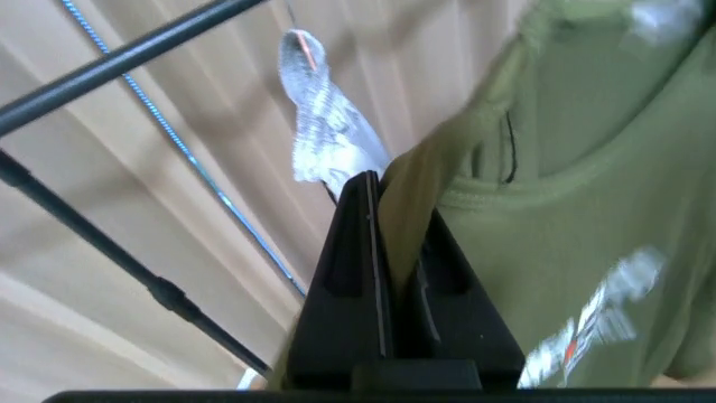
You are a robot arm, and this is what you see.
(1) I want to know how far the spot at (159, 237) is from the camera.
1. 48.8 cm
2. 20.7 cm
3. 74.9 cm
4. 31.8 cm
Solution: 3
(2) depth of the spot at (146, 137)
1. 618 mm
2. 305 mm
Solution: 1
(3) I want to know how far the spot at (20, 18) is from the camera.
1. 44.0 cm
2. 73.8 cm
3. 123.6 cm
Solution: 1
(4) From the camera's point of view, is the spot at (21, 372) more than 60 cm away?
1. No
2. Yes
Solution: 2
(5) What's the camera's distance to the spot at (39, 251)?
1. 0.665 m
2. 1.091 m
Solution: 1
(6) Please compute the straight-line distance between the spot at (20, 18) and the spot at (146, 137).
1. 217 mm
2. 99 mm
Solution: 1
